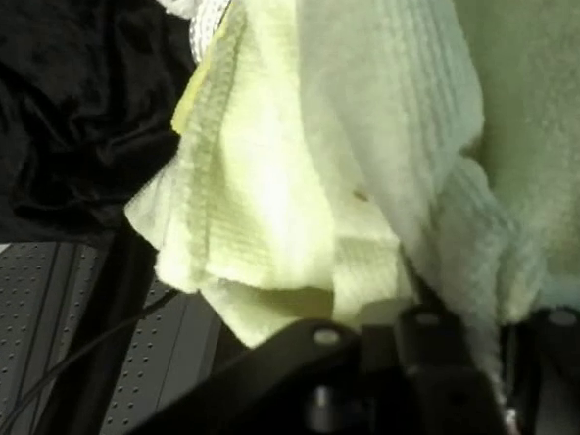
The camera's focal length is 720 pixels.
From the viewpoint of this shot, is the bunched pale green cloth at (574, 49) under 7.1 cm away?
no

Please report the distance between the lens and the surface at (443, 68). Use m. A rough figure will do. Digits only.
0.14

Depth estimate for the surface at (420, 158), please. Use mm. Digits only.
136

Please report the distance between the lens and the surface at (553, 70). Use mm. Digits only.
150

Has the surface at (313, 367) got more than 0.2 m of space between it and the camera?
no

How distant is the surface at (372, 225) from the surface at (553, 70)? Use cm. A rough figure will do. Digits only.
5

